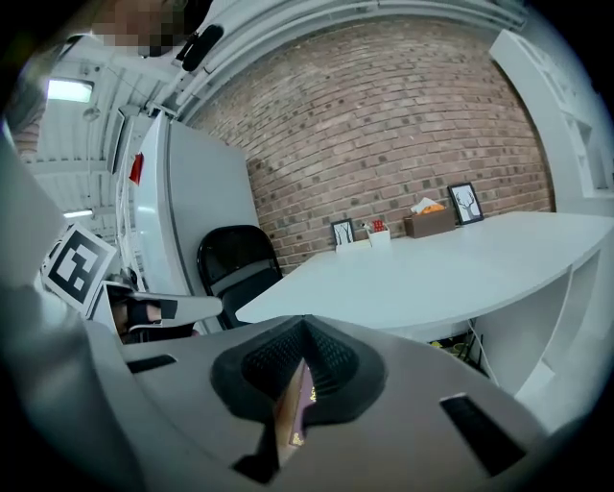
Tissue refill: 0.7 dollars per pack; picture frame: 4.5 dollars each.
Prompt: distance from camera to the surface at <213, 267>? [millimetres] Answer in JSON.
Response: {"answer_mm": 465}

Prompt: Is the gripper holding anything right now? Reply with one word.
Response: Yes

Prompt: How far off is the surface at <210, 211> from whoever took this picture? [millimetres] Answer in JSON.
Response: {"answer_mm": 538}

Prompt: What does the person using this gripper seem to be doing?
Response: They seem to be carrying a thin item in the gripper near a white desk.

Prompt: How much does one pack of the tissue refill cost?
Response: One pack of the tissue refill costs 0.7 dollars.

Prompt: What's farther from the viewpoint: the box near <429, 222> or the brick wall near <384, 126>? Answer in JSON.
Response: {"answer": "brick wall"}

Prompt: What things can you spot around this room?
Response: There is a white desk, a black chair, two framed pictures, a brown tissue box, a small white holder with red items, a tall light grey cabinet, white shelves and a brick wall.

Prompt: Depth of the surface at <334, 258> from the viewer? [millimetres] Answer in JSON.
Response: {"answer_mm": 582}

